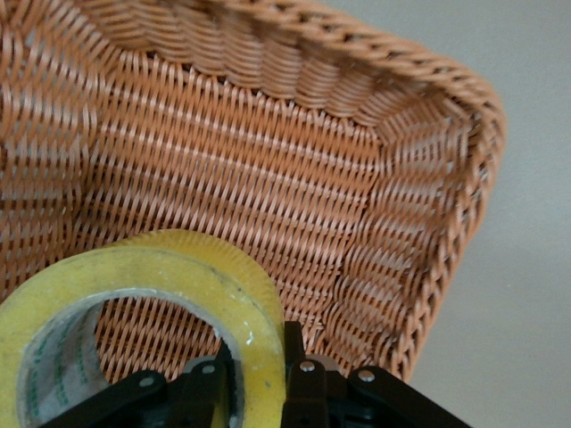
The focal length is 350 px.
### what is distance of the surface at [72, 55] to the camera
Around 17.5cm

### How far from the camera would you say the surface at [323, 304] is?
Around 23.2cm

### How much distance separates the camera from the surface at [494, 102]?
Around 16.3cm

